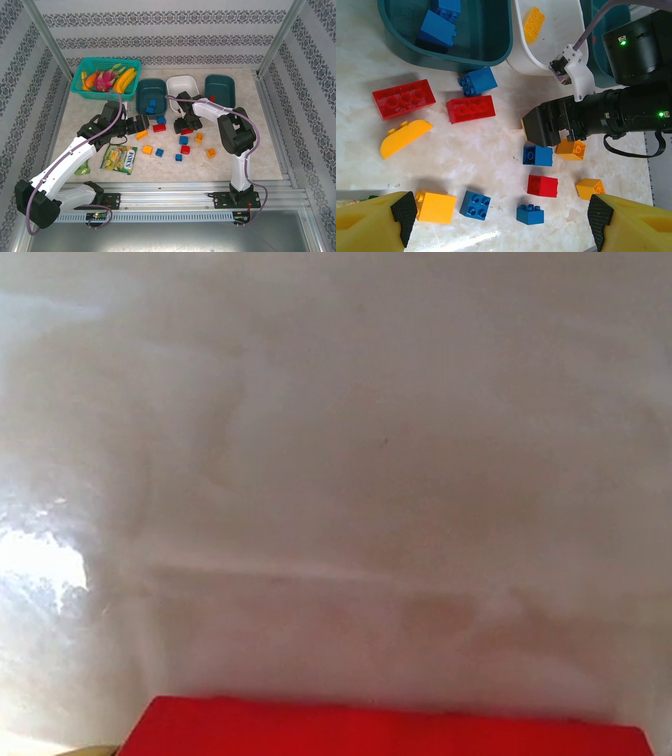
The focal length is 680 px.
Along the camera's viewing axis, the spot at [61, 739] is 0.10 meters out.
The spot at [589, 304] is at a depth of 0.07 meters.
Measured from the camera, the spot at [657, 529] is 0.08 meters away.
